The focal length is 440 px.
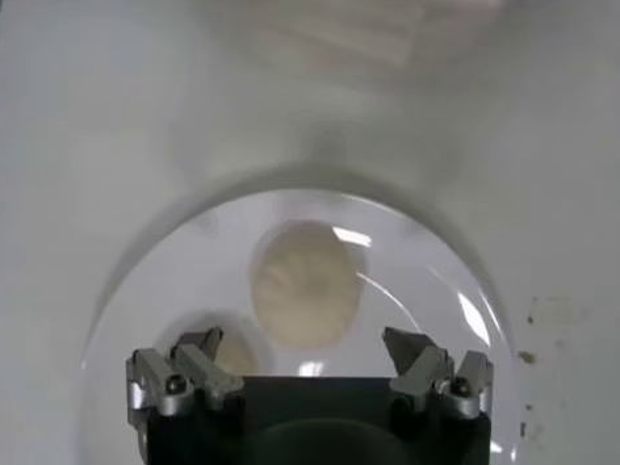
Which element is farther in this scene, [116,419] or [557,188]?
[557,188]

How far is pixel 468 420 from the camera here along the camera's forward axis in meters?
0.146

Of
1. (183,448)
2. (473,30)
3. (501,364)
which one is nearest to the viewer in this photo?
(183,448)

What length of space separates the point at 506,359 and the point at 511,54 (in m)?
0.251

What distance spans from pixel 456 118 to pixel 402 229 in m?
0.115

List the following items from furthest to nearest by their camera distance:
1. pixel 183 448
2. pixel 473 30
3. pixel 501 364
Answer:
1. pixel 473 30
2. pixel 501 364
3. pixel 183 448

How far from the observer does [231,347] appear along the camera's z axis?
31.1 centimetres

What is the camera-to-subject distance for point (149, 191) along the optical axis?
0.317m

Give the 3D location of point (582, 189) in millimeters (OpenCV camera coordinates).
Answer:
(230, -36, 382)

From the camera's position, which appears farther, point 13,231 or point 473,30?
point 473,30

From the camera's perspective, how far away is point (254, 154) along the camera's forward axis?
1.094 ft

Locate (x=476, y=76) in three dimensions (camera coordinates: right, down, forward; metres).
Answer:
(0.138, -0.130, 0.373)

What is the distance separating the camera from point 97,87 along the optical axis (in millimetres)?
317

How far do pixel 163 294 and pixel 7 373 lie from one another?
12.4 centimetres

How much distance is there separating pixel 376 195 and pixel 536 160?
14.5cm

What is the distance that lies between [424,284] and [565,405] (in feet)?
0.519

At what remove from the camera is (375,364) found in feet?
1.087

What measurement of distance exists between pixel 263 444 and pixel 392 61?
0.319 metres

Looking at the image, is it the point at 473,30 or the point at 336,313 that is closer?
the point at 336,313

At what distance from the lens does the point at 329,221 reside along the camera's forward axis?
32.0 centimetres

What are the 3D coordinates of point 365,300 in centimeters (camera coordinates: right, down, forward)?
(4.1, 5.1, 33.0)

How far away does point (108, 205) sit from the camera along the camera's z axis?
31.1cm

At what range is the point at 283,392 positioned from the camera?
6.14 inches
